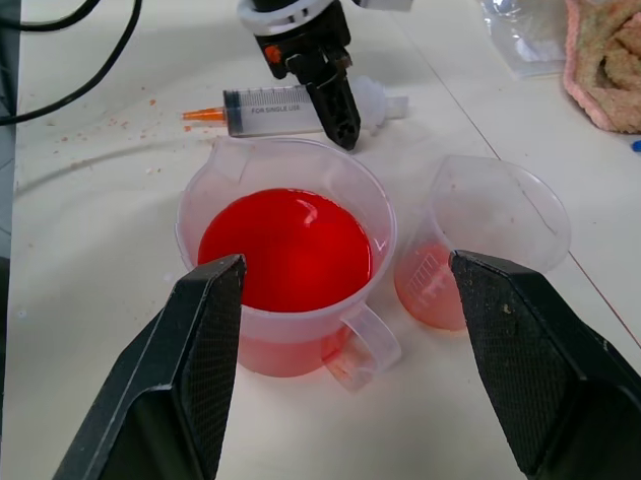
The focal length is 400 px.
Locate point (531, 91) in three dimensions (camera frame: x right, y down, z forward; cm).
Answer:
(22.5, -15.8, 42.6)

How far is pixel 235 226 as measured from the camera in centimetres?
19.9

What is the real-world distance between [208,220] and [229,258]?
102 millimetres

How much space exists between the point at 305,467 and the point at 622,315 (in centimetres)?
24.3

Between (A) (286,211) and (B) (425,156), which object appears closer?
(A) (286,211)

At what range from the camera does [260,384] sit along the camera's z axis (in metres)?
0.232

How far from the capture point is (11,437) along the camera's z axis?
209 mm

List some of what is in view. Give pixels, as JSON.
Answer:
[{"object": "clear cup", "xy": [494, 213]}]

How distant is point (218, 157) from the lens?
7.79 inches

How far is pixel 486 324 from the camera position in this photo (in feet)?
0.274

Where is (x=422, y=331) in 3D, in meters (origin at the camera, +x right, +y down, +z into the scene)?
(0.065, 0.058, 0.256)

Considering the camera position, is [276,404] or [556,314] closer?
[556,314]

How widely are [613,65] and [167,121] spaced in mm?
455

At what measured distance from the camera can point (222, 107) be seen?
33.8 centimetres

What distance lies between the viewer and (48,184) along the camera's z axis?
0.946ft

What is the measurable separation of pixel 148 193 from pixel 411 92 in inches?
10.61

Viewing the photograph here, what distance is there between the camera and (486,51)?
457 mm

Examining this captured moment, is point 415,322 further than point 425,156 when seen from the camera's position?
No
